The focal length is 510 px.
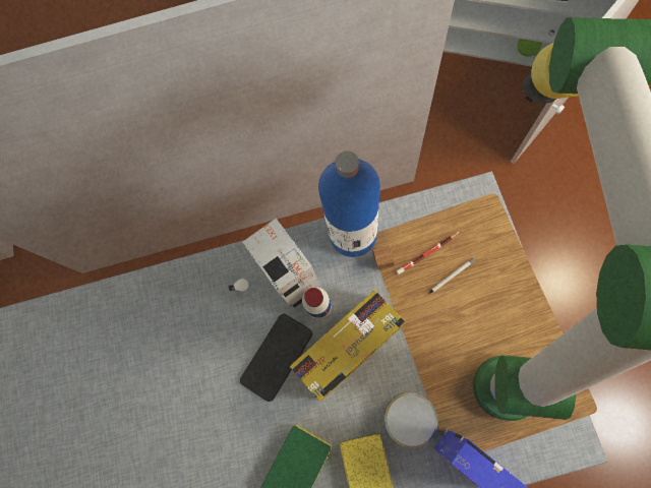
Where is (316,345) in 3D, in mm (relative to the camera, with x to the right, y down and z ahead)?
(-14, 164, 821)

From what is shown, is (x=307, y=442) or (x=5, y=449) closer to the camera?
(x=307, y=442)

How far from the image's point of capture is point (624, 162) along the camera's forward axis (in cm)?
43.6

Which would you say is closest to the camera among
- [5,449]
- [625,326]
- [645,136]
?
[625,326]

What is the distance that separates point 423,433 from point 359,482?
127 mm

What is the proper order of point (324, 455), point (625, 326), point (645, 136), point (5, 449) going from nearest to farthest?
point (625, 326) < point (645, 136) < point (324, 455) < point (5, 449)

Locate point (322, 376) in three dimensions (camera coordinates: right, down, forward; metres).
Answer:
(-0.004, 0.211, 0.807)

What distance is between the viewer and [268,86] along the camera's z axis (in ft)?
3.40

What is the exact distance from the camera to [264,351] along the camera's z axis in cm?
88.9

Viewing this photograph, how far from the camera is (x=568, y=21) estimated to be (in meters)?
0.54

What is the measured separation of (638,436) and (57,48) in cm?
172.3

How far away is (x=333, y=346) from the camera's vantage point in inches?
32.24

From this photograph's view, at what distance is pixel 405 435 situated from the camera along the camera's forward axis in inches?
31.77

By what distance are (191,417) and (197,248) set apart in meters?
0.93

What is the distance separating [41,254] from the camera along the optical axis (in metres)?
1.51

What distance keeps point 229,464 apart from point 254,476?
0.156ft

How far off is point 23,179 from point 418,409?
0.96 meters

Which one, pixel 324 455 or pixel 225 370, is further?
pixel 225 370

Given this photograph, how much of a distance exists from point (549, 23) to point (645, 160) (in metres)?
1.53

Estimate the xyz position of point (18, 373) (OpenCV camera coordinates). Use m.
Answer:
(-0.556, 0.235, 0.920)

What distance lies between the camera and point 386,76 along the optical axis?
1.11 m

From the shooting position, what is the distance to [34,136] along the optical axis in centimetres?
99.1
